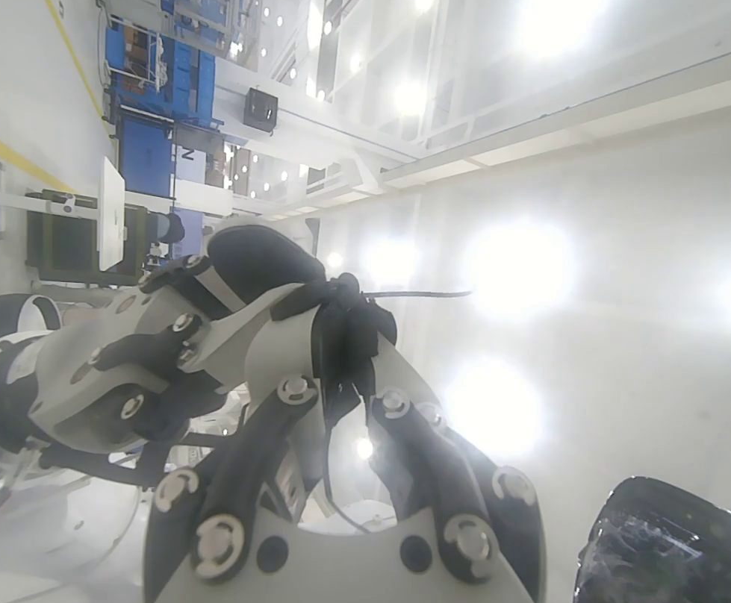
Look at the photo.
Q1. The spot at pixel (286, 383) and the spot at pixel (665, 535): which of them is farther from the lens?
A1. The spot at pixel (665, 535).

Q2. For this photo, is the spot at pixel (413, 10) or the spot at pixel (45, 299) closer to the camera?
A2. The spot at pixel (45, 299).

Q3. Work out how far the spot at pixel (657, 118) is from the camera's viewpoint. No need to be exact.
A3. 3.2 meters.

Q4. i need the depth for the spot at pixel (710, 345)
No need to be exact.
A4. 2.9 meters.

